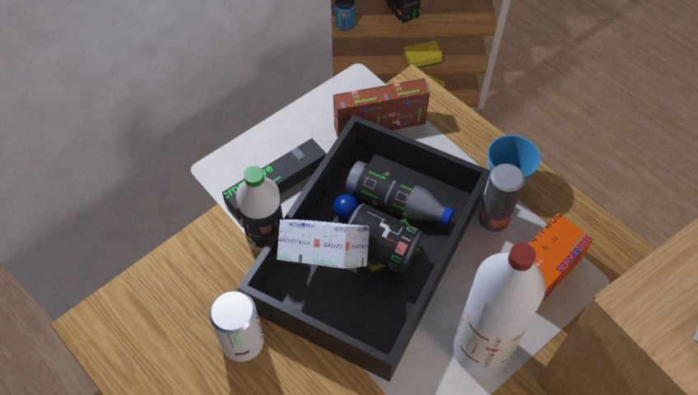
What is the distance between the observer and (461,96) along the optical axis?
2511 mm

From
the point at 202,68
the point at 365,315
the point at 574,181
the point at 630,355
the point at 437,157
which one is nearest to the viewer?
the point at 630,355

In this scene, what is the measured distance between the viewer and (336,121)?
128.7 cm

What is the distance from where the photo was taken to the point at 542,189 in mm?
1257

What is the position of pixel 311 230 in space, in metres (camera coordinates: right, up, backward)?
(-0.055, -0.049, -1.049)

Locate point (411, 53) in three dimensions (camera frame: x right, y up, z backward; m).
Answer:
(0.206, 0.478, -2.342)

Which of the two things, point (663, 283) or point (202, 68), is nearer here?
point (663, 283)

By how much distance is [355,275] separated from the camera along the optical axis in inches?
45.74

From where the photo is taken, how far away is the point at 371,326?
1.114m

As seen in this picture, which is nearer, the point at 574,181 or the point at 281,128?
the point at 281,128

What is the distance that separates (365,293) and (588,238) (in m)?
0.365

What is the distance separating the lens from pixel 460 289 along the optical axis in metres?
1.151

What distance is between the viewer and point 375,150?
1284 mm

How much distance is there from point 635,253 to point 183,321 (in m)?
0.754

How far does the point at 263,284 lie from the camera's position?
1.144 m

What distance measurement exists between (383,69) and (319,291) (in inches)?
53.00

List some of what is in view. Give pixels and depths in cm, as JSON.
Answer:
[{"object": "can", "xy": [236, 325], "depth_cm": 98.8}]

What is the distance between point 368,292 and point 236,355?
232 mm
